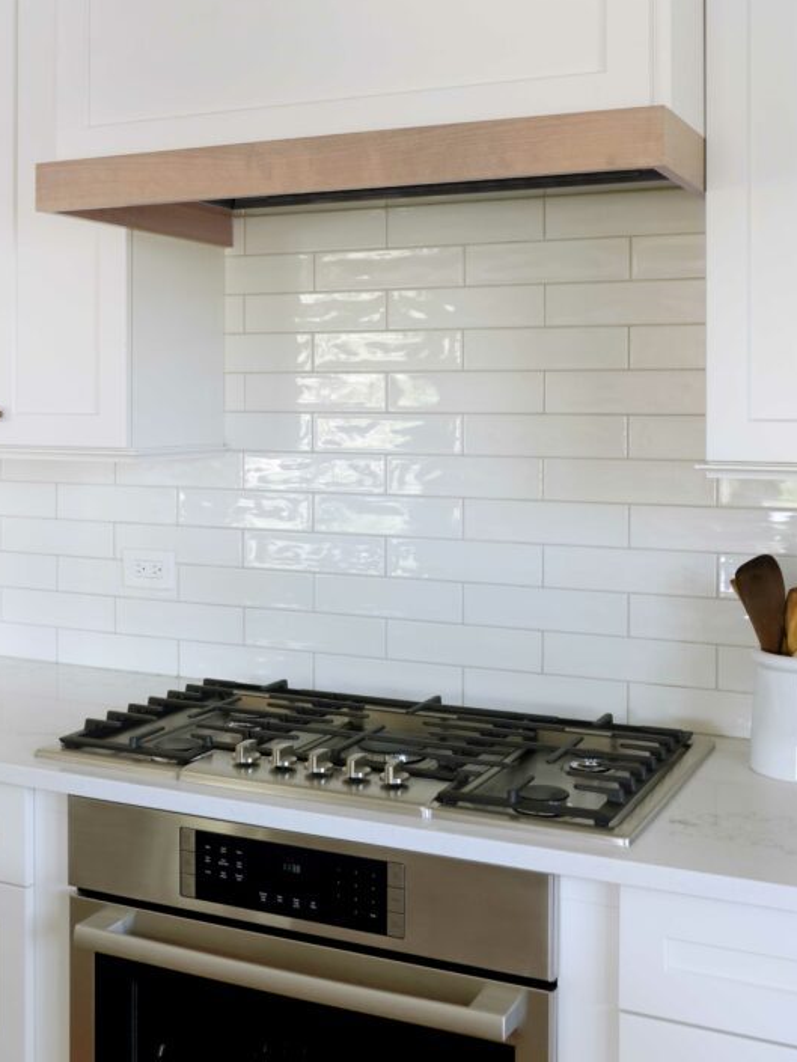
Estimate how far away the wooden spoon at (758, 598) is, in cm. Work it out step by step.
Opposite edges: (742, 563), (782, 654)
Actual span across the view ≈ 15.2 cm
Apparent span = √((782 - 742)² + (654 - 563)²) = 99 px
Focal length ≈ 1310 px
Depth = focal length × actual span / apparent span = 1310 × 15.2 / 99 = 201.1 cm
